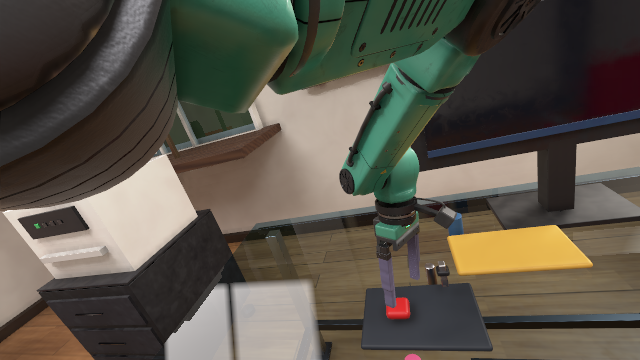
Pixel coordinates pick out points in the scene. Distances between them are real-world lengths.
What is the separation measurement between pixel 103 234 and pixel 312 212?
64.91 inches

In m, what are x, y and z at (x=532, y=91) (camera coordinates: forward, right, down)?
(0.650, 0.497, -0.207)

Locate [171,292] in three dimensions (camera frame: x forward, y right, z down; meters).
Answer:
(1.315, -0.702, 0.532)

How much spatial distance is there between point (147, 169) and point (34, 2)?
1532mm

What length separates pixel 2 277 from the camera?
2.58 meters

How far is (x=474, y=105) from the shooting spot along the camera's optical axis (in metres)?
0.69

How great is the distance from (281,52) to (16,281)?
158.21 inches

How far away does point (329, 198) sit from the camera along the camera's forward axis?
247.1cm

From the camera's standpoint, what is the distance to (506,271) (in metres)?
0.63

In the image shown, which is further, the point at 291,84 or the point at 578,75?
the point at 578,75

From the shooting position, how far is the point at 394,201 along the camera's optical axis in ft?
1.45

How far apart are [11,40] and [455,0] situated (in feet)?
0.56

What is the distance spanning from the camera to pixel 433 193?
2240mm

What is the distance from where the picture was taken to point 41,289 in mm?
1310

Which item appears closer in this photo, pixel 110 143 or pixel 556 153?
pixel 110 143

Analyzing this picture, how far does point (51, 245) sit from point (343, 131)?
181.3 centimetres

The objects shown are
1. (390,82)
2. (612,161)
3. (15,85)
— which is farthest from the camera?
(612,161)

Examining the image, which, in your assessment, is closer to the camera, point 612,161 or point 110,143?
point 110,143

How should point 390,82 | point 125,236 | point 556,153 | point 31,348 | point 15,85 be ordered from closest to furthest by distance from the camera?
1. point 15,85
2. point 390,82
3. point 556,153
4. point 125,236
5. point 31,348

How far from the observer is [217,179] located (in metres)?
2.65

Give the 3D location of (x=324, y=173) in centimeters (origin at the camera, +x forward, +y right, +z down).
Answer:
(238.0, 3.8, -5.6)

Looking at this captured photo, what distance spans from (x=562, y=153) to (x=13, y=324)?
4.11m

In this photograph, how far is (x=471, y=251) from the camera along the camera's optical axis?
0.70m
